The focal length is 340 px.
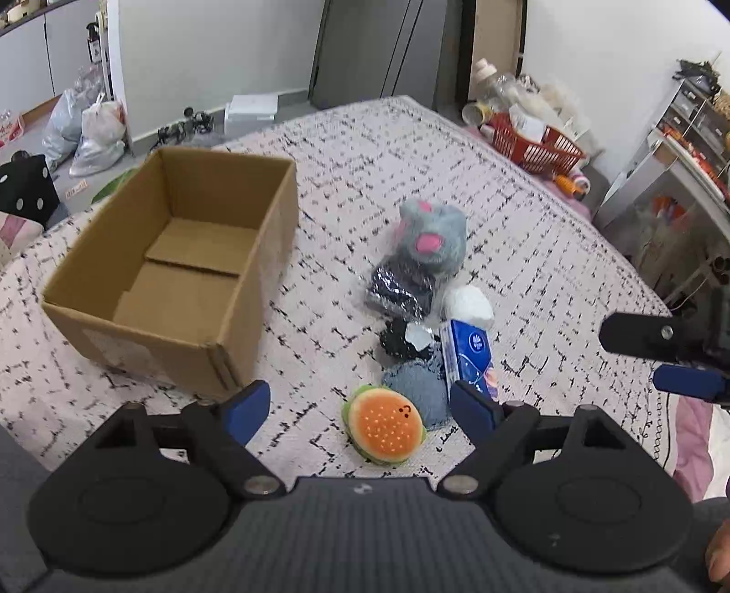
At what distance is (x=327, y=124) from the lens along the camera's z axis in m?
0.491

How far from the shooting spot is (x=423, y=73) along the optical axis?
1042 millimetres

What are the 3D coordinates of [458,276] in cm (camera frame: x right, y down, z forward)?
(10.8, -3.1, 36.8)

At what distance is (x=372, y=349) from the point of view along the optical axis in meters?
0.287

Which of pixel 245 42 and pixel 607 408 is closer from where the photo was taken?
pixel 607 408

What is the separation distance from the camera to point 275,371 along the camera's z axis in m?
0.266

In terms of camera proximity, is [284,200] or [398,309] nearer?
[284,200]

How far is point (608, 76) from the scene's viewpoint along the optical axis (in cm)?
60.7

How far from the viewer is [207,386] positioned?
0.676ft

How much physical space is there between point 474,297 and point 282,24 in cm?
146.7

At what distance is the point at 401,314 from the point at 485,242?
7.64 inches

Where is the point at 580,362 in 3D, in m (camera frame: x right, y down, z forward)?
(0.245, 0.065, 0.320)

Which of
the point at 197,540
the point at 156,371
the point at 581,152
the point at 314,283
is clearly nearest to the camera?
the point at 197,540

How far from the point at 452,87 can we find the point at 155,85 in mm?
1051

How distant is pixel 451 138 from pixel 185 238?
1.541ft

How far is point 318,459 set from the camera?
227 mm

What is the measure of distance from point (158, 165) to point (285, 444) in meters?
0.291

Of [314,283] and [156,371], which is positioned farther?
[314,283]

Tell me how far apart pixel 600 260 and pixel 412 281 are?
366 millimetres

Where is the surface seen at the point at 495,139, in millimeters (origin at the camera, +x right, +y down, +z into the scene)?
(280, -345, 613)

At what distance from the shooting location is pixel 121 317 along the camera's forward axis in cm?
25.7

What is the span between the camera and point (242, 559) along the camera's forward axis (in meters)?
0.039

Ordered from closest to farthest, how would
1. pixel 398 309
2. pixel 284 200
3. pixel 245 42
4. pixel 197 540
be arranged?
pixel 197 540 → pixel 284 200 → pixel 398 309 → pixel 245 42
